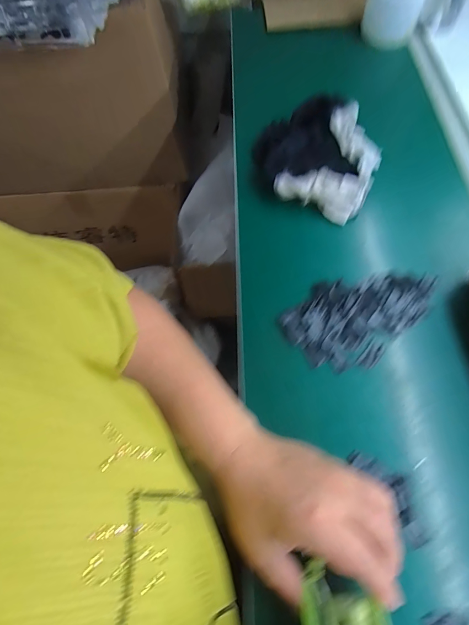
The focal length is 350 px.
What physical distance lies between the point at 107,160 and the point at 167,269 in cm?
39.9

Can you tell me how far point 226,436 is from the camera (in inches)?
10.67

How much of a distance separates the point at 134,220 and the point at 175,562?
37.77 inches

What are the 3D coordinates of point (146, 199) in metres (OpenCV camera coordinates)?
(-0.243, -0.312, 0.959)

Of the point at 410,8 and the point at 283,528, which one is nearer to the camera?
the point at 283,528

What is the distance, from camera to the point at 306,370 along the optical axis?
353mm

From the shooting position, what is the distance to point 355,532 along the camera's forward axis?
228 mm

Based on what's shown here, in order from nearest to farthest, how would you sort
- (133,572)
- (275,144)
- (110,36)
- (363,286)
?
(133,572) < (363,286) < (275,144) < (110,36)

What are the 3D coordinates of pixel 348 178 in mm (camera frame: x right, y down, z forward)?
(138, -162, 420)

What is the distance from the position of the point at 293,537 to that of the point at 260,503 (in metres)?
0.029

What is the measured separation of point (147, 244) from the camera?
3.598 feet

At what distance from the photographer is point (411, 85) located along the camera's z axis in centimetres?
63.7

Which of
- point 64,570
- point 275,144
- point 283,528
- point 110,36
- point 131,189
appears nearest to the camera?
point 64,570

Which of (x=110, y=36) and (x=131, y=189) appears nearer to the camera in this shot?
(x=110, y=36)

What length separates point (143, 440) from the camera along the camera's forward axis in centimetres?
21.0

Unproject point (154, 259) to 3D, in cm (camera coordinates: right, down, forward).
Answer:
(-26.5, -17.4, 114.6)

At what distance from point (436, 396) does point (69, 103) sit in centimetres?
79.1

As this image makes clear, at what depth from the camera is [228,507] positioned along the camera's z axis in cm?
25.7

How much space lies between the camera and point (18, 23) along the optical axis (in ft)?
1.664

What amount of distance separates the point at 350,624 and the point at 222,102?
1.077 metres

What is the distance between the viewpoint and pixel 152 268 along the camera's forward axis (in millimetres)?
1158

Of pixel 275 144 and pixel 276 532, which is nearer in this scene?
pixel 276 532

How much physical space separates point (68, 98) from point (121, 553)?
2.497 feet
